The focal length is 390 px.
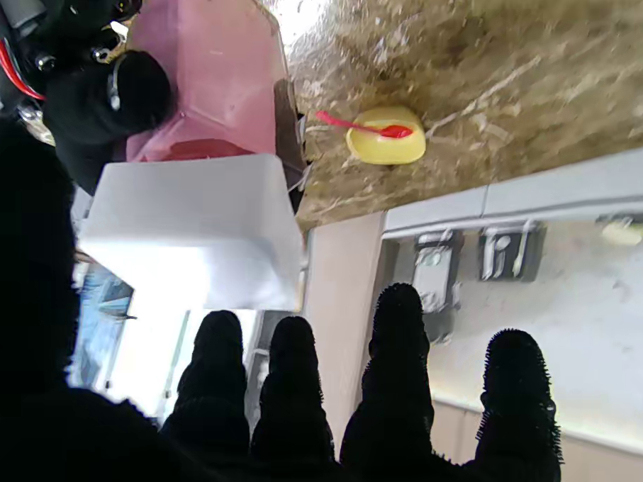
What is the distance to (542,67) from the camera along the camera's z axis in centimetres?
40.9

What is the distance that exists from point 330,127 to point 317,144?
54 millimetres

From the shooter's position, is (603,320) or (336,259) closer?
(603,320)

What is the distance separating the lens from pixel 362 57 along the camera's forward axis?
41.1 centimetres

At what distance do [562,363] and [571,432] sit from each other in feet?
0.289

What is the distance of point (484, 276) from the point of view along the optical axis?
712mm

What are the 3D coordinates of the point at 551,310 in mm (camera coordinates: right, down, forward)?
(336, 104, 612)

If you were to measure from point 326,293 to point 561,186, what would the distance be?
530 mm

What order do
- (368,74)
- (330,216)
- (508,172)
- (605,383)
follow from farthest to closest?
(330,216), (508,172), (605,383), (368,74)

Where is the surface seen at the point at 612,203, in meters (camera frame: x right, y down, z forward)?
(0.417, -0.054, 0.611)

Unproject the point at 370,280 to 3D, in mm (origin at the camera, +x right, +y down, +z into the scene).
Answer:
(107, 90, 899)

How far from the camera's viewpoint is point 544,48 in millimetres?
386

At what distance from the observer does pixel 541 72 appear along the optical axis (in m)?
0.415

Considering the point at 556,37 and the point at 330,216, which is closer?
the point at 556,37

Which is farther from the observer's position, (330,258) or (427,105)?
(330,258)

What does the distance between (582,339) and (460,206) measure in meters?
0.304

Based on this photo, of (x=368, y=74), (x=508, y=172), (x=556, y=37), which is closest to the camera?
(x=556, y=37)

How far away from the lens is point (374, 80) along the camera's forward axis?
0.443 metres

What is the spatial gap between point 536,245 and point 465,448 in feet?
1.135

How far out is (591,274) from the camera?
59.4 centimetres

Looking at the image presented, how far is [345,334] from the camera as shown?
0.901m

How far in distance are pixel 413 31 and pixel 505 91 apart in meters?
0.136

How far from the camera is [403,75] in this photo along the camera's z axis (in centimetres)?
43.3
